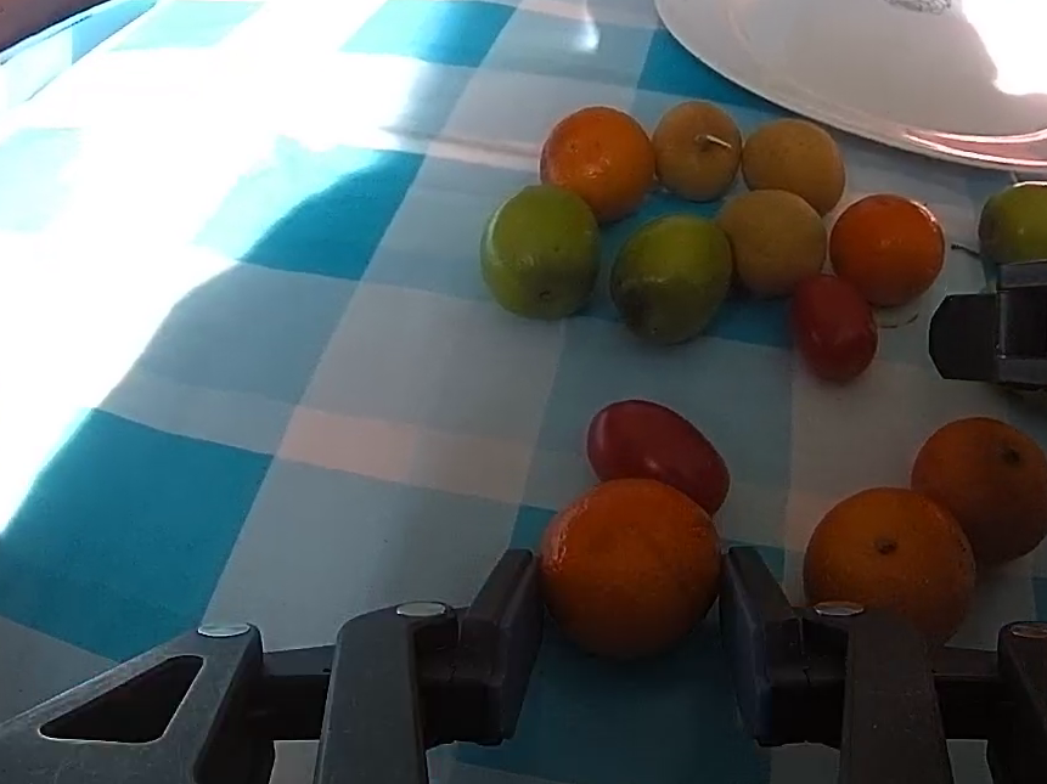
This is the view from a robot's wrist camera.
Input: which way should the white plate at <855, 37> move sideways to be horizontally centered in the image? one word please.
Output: Left
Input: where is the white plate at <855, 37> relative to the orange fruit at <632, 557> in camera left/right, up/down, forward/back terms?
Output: 9 centimeters to the right; 16 centimeters up; 21 centimeters forward
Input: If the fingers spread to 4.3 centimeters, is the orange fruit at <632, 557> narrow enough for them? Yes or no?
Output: Yes
